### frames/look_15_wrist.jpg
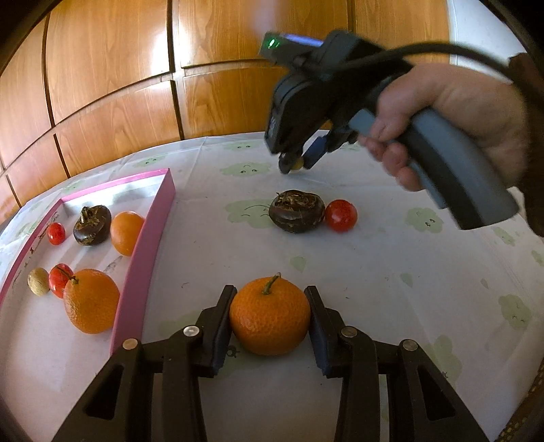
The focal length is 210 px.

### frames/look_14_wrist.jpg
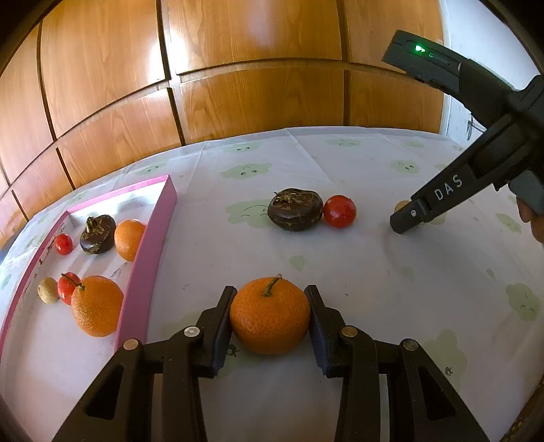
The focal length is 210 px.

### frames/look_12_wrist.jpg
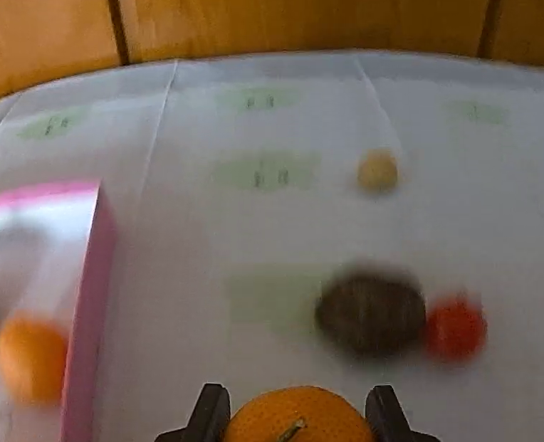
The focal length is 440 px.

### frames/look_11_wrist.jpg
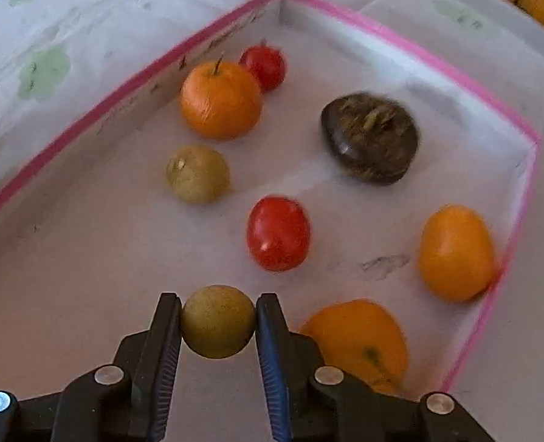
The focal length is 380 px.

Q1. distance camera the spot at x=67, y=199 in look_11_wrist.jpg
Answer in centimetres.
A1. Maybe 17cm.

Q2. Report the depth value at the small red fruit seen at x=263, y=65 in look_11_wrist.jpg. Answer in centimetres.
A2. Somewhere near 18cm.

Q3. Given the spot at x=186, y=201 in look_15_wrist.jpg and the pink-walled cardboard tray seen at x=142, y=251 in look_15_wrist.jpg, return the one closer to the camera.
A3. The pink-walled cardboard tray seen at x=142, y=251 in look_15_wrist.jpg, it seems.

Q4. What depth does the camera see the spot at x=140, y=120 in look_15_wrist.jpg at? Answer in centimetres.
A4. Roughly 34cm from the viewpoint.

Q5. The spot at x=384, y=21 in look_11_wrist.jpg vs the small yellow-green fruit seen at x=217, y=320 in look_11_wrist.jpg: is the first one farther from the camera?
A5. yes

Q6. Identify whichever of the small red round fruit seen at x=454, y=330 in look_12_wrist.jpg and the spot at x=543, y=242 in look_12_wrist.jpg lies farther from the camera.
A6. The spot at x=543, y=242 in look_12_wrist.jpg, by depth.

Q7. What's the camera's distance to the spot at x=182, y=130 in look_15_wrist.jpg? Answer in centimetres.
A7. Approximately 39cm.

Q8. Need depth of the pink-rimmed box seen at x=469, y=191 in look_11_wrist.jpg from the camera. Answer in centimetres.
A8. It's roughly 18cm from the lens.

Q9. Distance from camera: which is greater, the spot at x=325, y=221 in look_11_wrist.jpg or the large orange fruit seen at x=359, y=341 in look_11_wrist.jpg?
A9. I'd go with the spot at x=325, y=221 in look_11_wrist.jpg.

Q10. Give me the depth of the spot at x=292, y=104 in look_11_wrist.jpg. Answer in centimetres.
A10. Maybe 20cm.

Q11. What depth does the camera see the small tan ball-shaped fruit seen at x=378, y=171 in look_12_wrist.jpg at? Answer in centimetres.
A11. Roughly 24cm.

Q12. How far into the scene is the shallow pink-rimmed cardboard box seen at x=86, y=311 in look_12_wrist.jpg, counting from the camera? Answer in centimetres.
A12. It's roughly 17cm from the lens.

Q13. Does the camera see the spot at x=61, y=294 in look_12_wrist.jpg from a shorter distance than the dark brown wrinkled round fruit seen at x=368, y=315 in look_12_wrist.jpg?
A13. no

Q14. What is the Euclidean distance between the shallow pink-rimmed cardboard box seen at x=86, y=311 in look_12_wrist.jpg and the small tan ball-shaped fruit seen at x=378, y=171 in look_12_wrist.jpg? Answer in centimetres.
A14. Roughly 17cm.

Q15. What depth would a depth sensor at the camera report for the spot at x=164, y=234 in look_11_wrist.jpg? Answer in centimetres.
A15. Maybe 16cm.

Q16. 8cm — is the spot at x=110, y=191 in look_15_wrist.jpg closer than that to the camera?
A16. no

